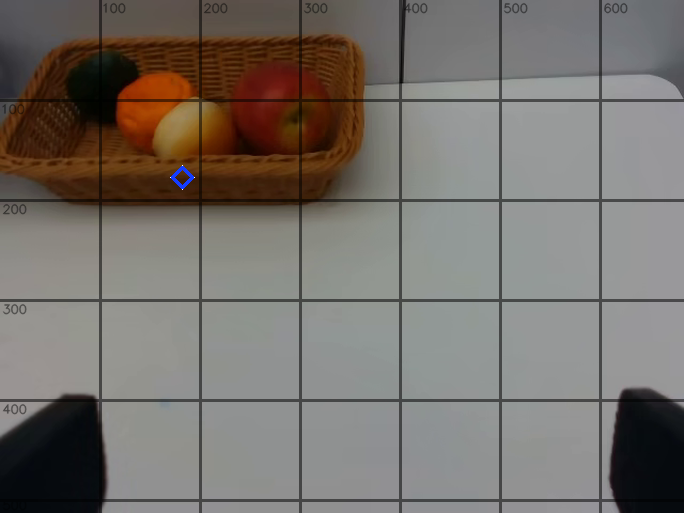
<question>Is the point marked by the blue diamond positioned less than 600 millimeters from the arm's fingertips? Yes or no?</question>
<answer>Yes.</answer>
